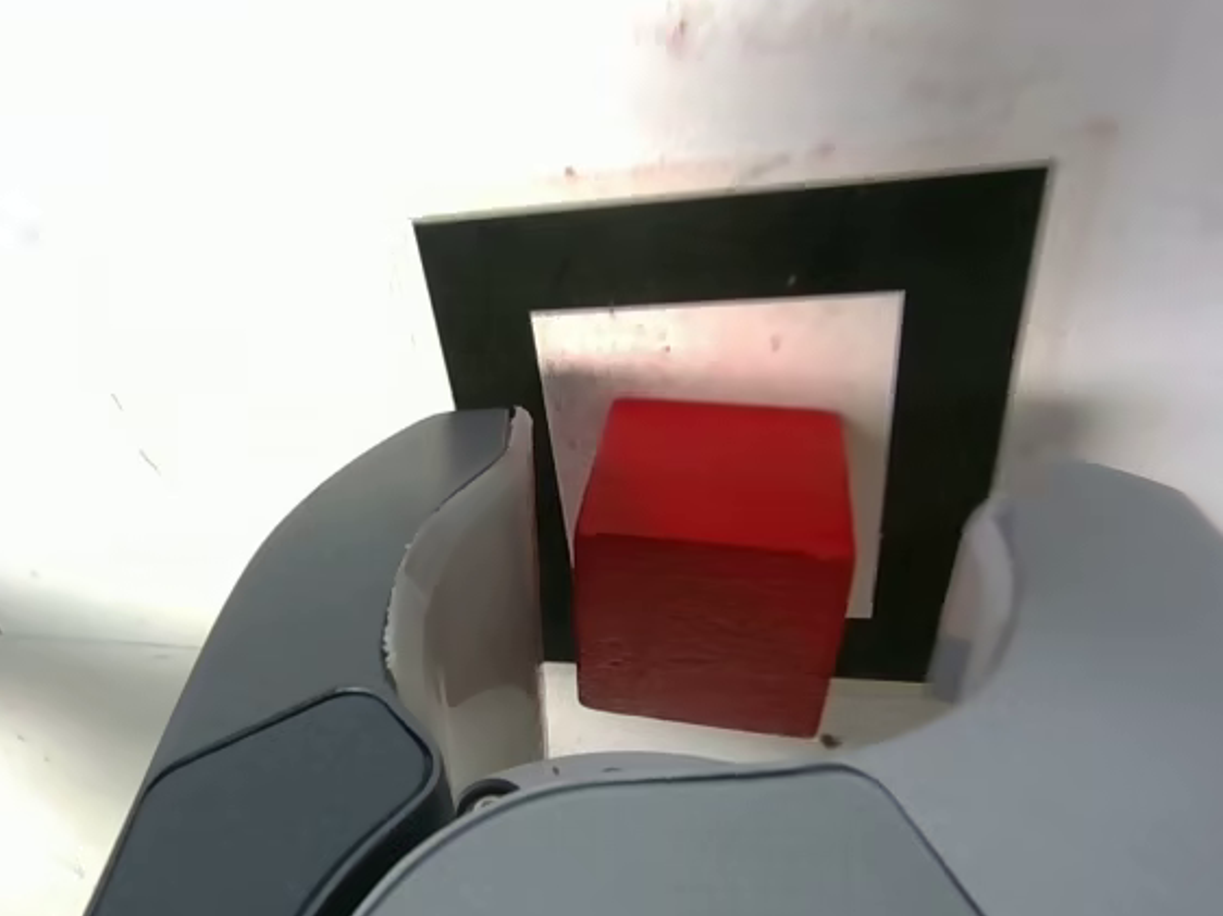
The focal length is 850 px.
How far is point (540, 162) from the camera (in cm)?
13.5
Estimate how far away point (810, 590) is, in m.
0.123
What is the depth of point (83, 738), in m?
0.277
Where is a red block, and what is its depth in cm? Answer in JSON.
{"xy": [712, 531], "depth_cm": 12.5}
